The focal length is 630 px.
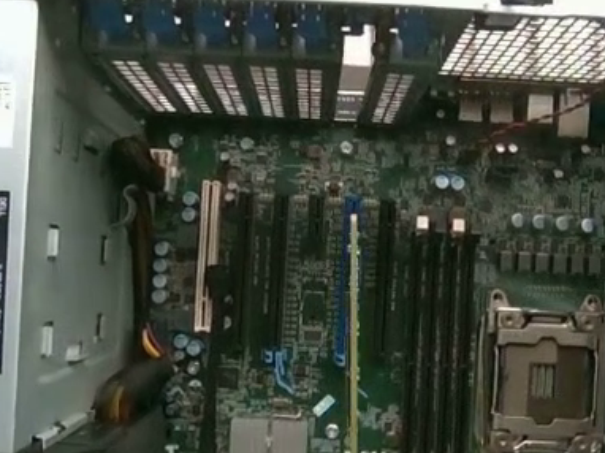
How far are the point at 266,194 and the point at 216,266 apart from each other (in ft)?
0.18

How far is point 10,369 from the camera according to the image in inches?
8.60

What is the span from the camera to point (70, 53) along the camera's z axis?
25.9cm

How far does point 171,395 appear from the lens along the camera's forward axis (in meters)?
0.35

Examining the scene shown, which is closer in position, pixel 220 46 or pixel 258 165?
pixel 220 46

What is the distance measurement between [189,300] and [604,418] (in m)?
0.25

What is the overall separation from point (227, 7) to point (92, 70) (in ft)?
0.24

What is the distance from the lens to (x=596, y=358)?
1.155ft

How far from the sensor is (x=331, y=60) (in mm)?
267

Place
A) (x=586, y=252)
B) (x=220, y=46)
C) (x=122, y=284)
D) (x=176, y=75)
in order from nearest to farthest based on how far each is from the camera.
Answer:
1. (x=220, y=46)
2. (x=176, y=75)
3. (x=122, y=284)
4. (x=586, y=252)

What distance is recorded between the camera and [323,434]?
1.167ft

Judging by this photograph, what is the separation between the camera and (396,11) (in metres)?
0.25

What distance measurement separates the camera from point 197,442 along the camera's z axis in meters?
0.36

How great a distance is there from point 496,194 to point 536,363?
0.334 ft

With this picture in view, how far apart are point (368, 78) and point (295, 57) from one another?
0.04m

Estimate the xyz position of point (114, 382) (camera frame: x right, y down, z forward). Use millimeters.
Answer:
(-89, 74, 294)

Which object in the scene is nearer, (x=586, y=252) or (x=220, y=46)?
(x=220, y=46)

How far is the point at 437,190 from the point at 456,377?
0.360 feet

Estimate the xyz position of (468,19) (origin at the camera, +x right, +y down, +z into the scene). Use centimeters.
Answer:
(7.0, -8.7, 26.6)

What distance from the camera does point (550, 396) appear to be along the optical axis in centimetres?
35.4

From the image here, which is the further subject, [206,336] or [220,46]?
[206,336]

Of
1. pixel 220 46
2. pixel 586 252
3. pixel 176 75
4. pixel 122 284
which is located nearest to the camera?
pixel 220 46

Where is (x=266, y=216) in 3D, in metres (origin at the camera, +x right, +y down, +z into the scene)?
(-0.021, -0.006, 0.368)
